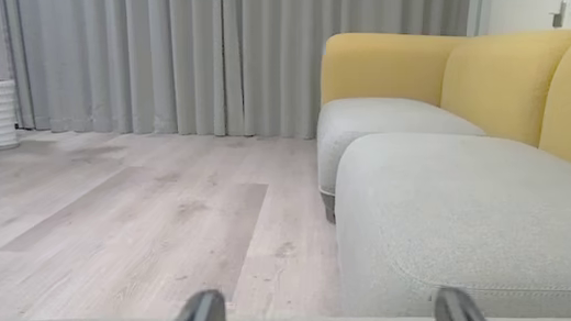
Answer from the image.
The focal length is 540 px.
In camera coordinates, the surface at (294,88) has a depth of 3.69 m.
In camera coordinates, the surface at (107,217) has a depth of 1.92 m.
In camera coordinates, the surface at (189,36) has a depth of 3.66 m.
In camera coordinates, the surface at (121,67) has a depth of 3.70 m.
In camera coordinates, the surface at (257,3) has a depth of 3.62 m.
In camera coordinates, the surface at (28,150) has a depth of 3.06 m.
